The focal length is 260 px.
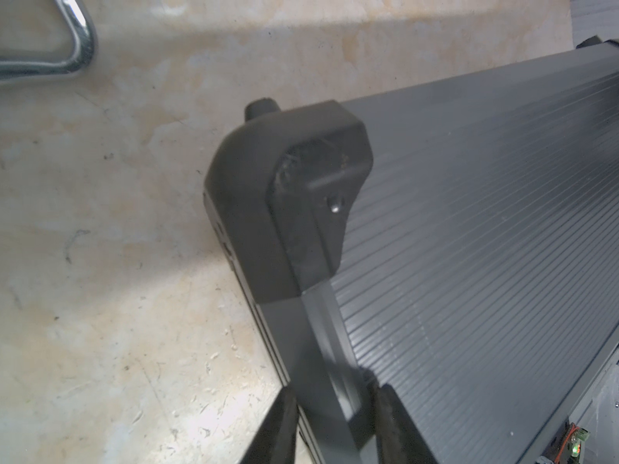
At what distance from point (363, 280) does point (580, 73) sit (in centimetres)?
18.7

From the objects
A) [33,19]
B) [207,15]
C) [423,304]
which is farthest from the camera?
[207,15]

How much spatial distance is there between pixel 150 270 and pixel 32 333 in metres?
0.052

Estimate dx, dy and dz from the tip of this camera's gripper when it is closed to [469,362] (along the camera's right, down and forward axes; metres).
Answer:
(0.066, 0.002, 0.017)

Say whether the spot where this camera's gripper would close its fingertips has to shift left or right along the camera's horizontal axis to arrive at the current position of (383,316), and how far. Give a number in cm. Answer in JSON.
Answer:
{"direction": "right", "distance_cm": 2.1}

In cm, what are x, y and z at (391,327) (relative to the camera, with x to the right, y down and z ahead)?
(3.0, 3.2, 9.1)

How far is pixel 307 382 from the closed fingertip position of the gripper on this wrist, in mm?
17

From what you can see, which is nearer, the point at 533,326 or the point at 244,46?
the point at 533,326

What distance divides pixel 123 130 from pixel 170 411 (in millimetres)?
144

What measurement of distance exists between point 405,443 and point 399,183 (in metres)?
0.074

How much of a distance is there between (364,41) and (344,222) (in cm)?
17.6

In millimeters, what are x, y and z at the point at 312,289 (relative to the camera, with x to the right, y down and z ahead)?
(1, 16, 74)

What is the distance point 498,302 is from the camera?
4.80 inches

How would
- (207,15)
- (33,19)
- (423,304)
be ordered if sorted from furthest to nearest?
(207,15) → (33,19) → (423,304)

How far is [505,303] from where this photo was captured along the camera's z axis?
12.5 centimetres

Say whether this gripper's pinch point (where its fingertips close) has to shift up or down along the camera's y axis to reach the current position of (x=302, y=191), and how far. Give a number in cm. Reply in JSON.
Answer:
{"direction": "up", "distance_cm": 6.3}

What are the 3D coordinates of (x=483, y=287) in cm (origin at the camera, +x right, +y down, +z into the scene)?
(8.1, 2.4, 11.7)

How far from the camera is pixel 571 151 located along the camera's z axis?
0.149 metres

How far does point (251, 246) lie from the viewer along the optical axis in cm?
7.2

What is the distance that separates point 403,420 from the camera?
0.230ft

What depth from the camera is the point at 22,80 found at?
119 millimetres

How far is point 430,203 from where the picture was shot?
10.2 centimetres

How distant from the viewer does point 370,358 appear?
0.087 m

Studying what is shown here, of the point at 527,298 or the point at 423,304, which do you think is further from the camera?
the point at 527,298

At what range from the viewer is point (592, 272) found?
16.6 centimetres

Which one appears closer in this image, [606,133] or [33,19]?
[33,19]

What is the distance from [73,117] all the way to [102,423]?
0.142 meters
